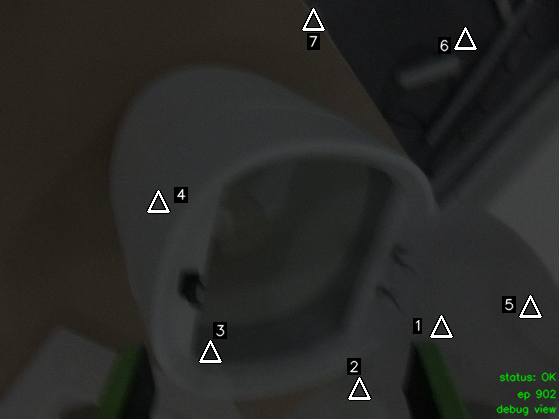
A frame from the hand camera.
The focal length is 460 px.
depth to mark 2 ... 1414 mm
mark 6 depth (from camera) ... 1476 mm
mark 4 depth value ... 165 mm
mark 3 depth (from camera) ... 218 mm
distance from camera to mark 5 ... 136 mm
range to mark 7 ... 276 mm
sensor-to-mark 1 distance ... 182 mm
